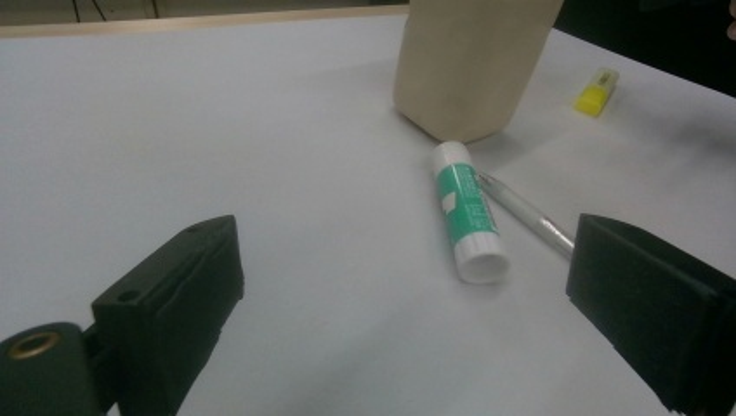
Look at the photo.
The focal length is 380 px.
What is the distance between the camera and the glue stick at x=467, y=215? ~19.7 cm
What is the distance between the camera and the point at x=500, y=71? ~25.0 cm
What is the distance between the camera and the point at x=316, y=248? ~19.8 cm
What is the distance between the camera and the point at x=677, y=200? ~28.2 cm
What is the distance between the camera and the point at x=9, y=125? ~23.5 cm
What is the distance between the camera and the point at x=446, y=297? ~18.7 cm
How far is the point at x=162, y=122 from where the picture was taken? ~26.0 cm
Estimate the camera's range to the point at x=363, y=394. ~14.8 cm
